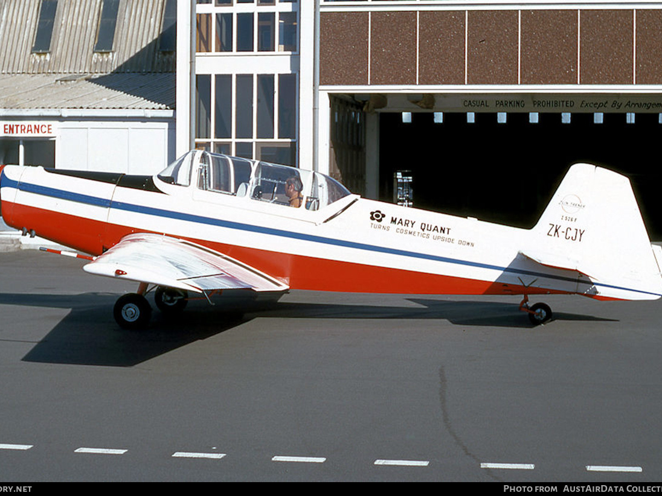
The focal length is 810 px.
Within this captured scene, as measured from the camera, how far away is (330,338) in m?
9.23

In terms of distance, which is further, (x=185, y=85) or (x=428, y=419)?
(x=185, y=85)

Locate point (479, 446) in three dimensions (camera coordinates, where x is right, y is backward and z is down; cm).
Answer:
(100, -541, 133)

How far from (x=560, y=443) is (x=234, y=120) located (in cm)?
1508

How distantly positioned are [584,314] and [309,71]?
10.0 meters

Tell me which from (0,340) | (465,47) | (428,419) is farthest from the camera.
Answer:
(465,47)

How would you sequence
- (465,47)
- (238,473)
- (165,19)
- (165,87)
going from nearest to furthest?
(238,473)
(465,47)
(165,87)
(165,19)

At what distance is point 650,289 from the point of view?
939 centimetres

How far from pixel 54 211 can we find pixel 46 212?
0.40 ft

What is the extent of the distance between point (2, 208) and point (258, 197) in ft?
11.3

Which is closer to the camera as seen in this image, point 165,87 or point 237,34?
point 237,34

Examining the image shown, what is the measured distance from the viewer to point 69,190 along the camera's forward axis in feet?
33.9

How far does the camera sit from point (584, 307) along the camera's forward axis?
38.2ft

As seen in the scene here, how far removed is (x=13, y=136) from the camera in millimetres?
20402

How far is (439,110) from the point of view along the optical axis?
22953mm

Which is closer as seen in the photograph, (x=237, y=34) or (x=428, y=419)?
(x=428, y=419)

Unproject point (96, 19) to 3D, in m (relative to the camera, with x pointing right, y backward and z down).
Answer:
(-8.02, -27.40, -7.83)

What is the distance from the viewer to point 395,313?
11.0 metres

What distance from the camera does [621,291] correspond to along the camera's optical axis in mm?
9424

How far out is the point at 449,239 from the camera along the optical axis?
32.2 feet

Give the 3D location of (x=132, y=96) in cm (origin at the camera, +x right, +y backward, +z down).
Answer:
(-532, -2150, -405)

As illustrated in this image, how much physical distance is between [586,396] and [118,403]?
3.83 metres

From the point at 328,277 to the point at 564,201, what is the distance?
9.83 ft
